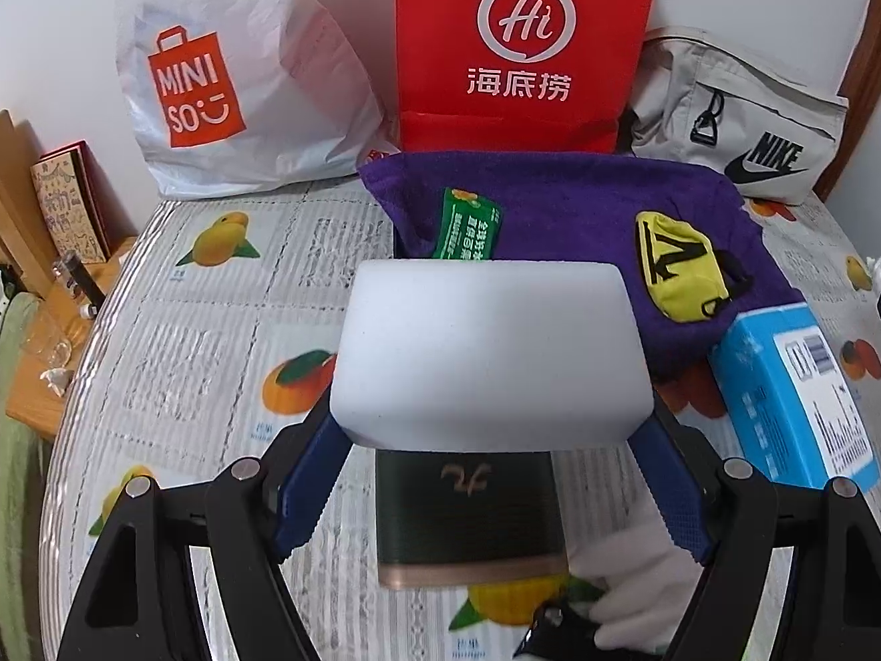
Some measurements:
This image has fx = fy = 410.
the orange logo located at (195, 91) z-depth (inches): 9.1
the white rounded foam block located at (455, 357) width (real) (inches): 2.0
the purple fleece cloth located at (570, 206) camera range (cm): 37.5
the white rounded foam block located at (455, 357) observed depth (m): 0.098
